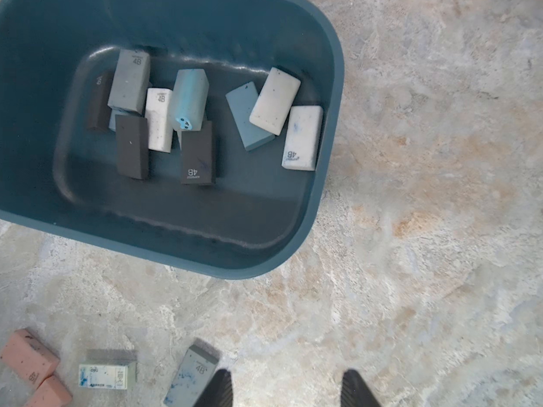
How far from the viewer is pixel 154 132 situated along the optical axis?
24.1 cm

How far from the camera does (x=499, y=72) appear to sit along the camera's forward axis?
21.5 centimetres

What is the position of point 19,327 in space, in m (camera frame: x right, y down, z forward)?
(-0.217, 0.102, 0.261)

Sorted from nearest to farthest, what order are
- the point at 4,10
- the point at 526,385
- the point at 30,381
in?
the point at 526,385
the point at 4,10
the point at 30,381

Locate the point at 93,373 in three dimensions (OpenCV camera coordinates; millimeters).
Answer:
(-139, 126, 232)

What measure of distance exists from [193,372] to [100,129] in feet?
0.642

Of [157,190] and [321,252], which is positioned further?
[157,190]

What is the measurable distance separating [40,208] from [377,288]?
251 millimetres

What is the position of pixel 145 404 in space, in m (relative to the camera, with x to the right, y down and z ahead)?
(-0.101, 0.151, 0.233)

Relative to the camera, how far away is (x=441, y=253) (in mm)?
207

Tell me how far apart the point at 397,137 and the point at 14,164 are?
29.3 centimetres

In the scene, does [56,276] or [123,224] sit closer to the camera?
[123,224]

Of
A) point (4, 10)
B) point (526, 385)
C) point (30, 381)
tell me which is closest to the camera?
point (526, 385)

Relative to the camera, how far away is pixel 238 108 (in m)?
0.236

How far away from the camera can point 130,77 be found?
0.802 ft

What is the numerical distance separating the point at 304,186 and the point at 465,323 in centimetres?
15.0

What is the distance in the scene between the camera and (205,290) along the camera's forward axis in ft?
0.773

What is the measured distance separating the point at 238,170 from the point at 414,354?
0.611ft

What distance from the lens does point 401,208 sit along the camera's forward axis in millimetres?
216

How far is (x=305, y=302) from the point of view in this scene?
0.220 m

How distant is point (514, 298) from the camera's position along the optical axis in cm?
19.4

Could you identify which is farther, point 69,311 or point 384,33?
point 69,311

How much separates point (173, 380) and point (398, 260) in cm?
19.1
